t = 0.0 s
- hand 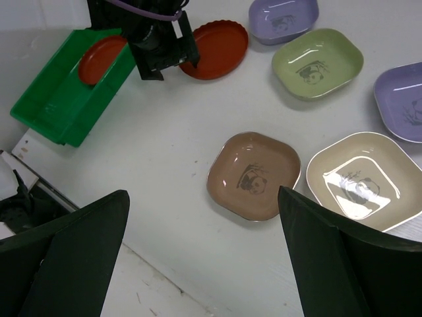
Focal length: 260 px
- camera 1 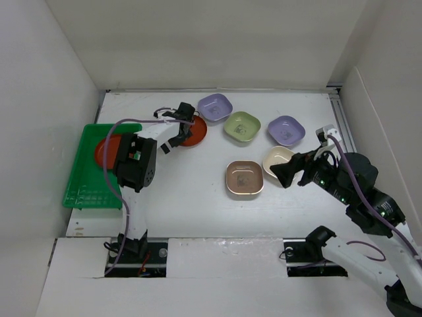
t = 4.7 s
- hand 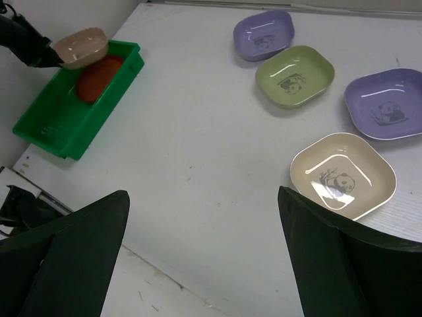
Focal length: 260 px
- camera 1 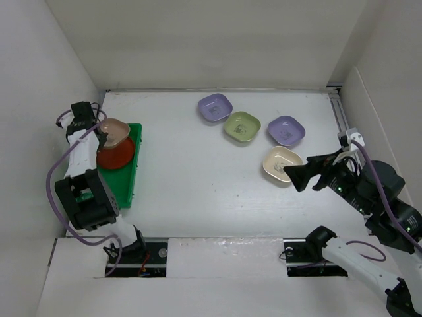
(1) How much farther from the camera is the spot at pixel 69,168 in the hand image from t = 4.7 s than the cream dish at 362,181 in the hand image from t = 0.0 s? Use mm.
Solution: 269
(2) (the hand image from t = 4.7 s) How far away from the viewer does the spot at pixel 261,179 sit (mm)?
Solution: 499
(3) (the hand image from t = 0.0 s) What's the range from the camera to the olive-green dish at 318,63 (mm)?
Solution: 510
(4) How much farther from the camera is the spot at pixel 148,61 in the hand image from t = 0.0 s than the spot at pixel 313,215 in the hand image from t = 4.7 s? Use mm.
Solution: 425
